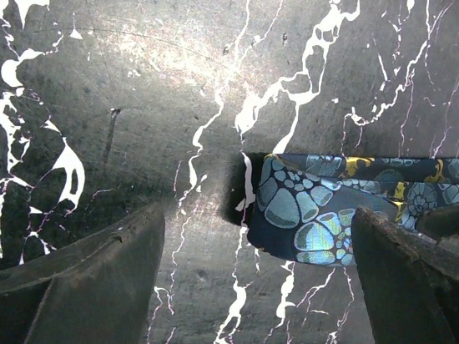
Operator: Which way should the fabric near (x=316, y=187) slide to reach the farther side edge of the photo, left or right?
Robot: left
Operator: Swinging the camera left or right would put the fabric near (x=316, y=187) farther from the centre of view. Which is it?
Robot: left
